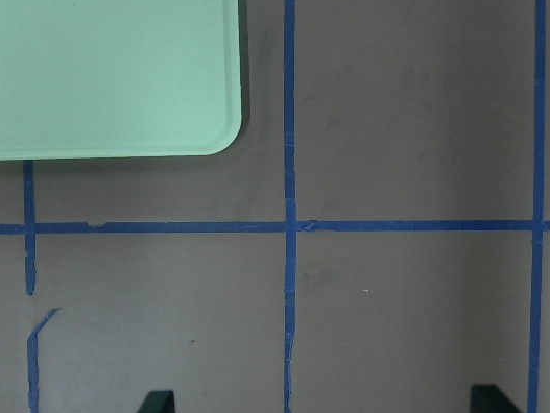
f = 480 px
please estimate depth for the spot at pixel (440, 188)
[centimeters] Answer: 45.9 centimeters
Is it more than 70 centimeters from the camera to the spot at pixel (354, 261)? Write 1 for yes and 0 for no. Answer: 0
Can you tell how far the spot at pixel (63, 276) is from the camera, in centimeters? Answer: 45.8 centimeters
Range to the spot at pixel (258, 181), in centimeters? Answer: 45.8 centimeters
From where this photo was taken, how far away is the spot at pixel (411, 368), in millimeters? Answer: 463 millimeters
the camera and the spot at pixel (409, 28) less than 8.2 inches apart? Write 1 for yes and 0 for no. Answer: 0
